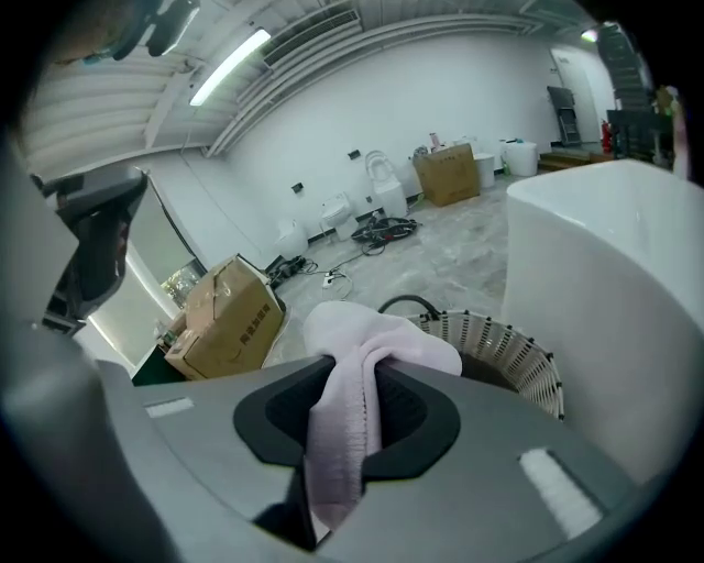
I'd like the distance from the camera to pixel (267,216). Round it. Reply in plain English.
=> I'd estimate 305 cm.
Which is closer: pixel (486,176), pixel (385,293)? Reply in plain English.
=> The closer one is pixel (385,293).
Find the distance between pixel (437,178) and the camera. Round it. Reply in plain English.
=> It's roughly 163 cm from the lens.
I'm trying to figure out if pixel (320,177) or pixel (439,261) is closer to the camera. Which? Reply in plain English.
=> Pixel (439,261) is closer.
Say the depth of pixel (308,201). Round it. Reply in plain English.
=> Somewhere near 280 cm.
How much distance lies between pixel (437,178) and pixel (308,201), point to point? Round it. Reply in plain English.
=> Straight line: 213 cm.
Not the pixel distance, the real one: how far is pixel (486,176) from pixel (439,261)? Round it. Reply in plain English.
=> They're about 176 cm apart.
